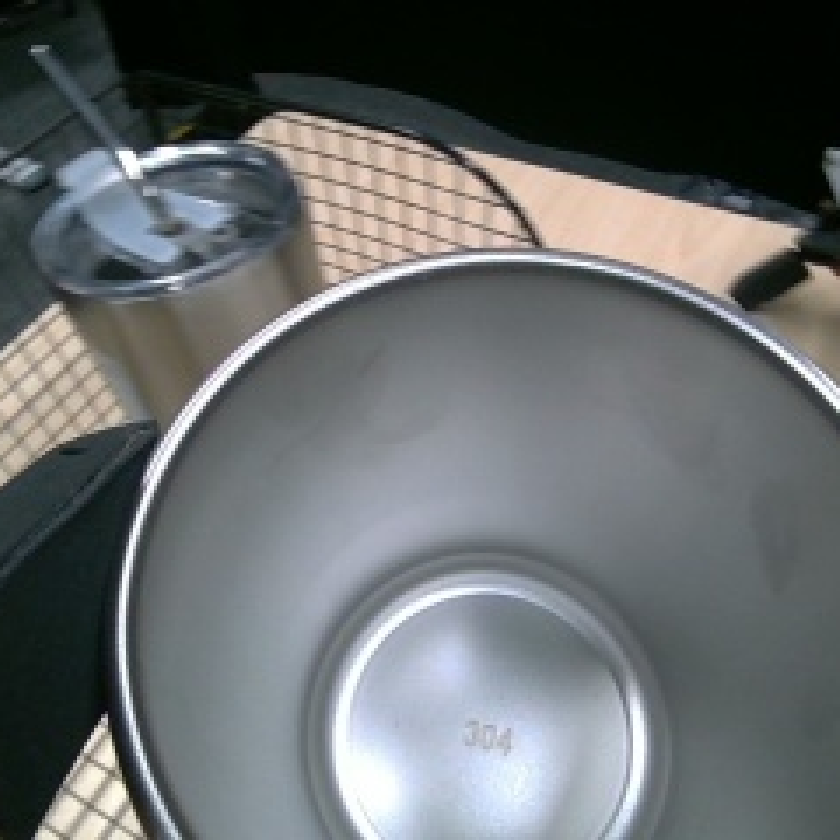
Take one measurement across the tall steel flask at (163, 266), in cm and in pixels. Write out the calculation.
Real size ~ 8.2 cm
Endpoints: (75, 320), (296, 185)
Size in the image = sqrt((296 - 75)**2 + (320 - 185)**2) = 259 px
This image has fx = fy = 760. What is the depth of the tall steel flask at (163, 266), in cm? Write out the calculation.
Depth = focal length * real size / size in the image = 760 * 8.2 / 259 = 24.1 cm
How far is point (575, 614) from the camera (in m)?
0.118
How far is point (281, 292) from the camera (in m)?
0.242
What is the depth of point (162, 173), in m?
0.260
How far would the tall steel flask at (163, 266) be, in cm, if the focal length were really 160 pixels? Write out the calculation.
Depth = focal length * real size / size in the image = 160 * 8.2 / 259 = 5.1 cm
